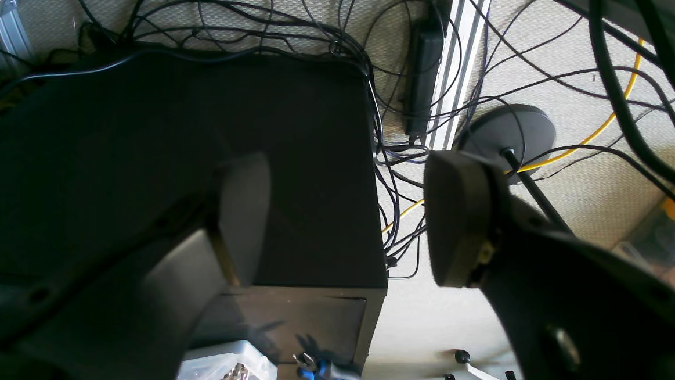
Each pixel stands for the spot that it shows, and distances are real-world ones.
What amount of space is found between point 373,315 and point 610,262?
0.242 m

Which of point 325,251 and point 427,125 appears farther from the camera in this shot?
point 427,125

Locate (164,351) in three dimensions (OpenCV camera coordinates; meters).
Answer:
(-0.040, 0.037, 0.075)

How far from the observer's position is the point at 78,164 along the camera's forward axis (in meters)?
0.343

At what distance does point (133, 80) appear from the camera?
0.491 meters

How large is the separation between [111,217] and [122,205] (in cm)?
1.5

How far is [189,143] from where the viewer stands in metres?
0.381

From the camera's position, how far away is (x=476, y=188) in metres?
0.079

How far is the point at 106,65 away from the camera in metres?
0.505

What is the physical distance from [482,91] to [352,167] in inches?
18.25

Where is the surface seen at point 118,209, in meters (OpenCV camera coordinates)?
(-0.202, 0.018, 0.301)

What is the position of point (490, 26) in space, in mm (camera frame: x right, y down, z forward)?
(288, -308, 578)

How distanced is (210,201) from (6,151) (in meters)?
0.419

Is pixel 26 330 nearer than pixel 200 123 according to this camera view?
Yes

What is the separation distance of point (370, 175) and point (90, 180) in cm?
28.4

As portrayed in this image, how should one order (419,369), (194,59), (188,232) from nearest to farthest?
(188,232) < (194,59) < (419,369)

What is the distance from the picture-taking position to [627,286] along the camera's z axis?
0.164 feet

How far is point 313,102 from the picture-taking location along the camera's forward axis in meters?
0.472

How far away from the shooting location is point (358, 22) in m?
0.573

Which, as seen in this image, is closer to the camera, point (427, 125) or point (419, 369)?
point (427, 125)

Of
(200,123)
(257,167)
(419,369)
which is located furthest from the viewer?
(419,369)

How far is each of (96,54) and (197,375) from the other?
0.561 m

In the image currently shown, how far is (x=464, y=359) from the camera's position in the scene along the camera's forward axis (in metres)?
1.612
